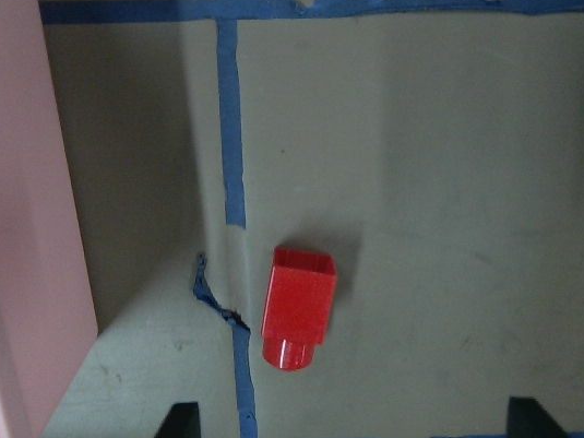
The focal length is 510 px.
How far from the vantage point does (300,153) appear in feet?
0.836

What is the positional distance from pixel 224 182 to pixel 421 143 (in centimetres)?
10.1

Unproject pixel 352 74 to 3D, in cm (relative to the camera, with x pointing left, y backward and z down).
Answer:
(-2.9, -24.5, -7.0)

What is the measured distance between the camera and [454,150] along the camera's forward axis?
0.253m

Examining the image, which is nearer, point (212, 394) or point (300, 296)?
point (300, 296)

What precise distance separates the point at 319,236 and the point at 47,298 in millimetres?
129

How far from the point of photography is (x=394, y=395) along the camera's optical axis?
28.7cm

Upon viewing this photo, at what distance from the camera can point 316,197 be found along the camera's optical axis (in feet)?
0.853

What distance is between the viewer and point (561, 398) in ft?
0.938

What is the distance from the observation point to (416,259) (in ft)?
0.876

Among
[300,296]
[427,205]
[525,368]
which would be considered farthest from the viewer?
[525,368]

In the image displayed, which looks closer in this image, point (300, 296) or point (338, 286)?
point (300, 296)

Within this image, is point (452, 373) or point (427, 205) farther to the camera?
point (452, 373)

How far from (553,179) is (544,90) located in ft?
0.150

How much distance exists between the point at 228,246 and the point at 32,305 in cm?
9.6

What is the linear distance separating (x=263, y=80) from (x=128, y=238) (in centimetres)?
10.7

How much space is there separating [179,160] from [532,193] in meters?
0.181

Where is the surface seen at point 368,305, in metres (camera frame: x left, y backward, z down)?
(-0.042, -0.274, 0.047)

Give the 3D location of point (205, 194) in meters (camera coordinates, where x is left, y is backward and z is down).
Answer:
(0.044, -0.261, -0.012)

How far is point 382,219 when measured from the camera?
0.262 metres

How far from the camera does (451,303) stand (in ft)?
0.895

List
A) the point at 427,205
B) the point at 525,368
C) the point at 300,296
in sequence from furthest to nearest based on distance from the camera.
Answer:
the point at 525,368
the point at 427,205
the point at 300,296

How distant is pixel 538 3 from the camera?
0.774 feet
